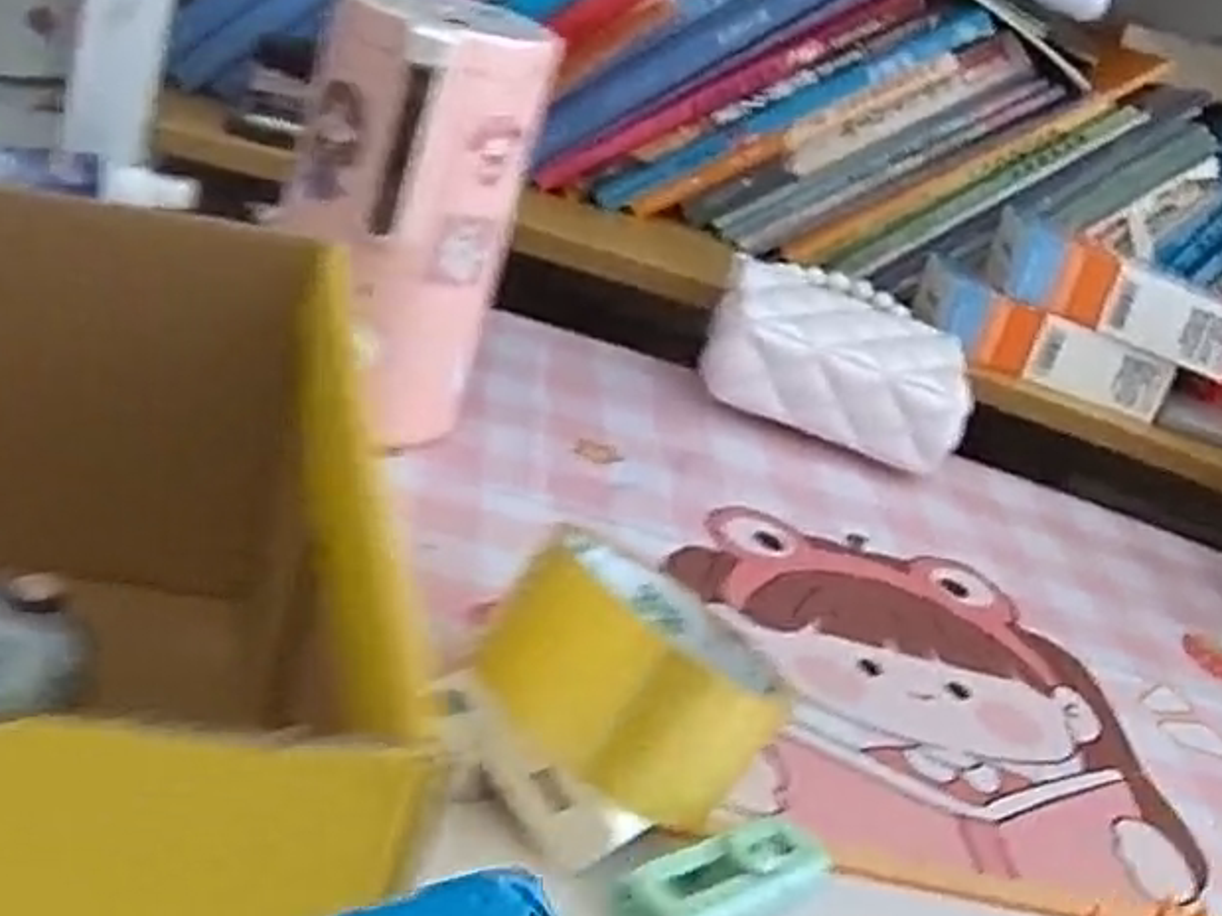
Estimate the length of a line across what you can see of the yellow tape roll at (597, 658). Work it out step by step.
True size ≈ 7.4 cm
Opposite edges: (506, 600), (747, 765)
Size in pixels = √((747 − 506)² + (765 − 600)²) = 292 px
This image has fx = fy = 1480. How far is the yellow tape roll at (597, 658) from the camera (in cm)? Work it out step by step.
Distance = focal length × true size / size in pixels = 1480 × 7.4 / 292 = 37.5 cm
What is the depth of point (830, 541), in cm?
58.4
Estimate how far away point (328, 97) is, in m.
0.486
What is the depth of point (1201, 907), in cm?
43.4
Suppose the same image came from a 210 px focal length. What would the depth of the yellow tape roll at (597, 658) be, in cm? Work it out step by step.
Distance = focal length × true size / size in pixels = 210 × 7.4 / 292 = 5.3 cm
